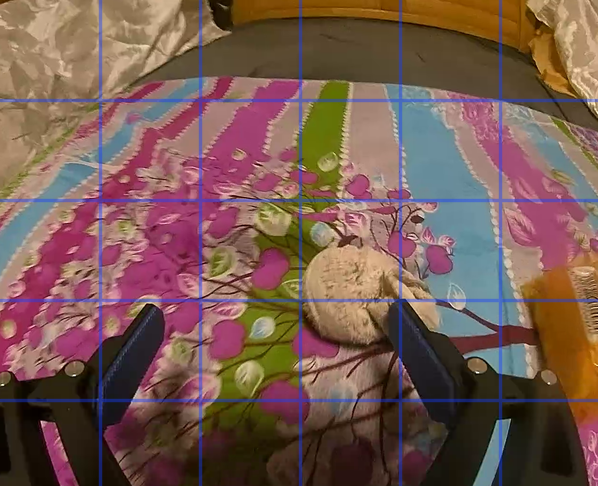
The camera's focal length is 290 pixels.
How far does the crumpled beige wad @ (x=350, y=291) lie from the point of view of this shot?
Approx. 144 millimetres.
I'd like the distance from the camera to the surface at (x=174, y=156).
Approx. 295 millimetres.
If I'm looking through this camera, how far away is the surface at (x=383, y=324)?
Approx. 134 millimetres.
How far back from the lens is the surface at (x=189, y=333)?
Approx. 159 millimetres.
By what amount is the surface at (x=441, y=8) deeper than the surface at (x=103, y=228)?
Approx. 659 millimetres.
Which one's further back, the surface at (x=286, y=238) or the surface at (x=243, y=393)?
The surface at (x=286, y=238).
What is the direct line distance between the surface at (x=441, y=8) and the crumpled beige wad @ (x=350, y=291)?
Approx. 1458 millimetres.
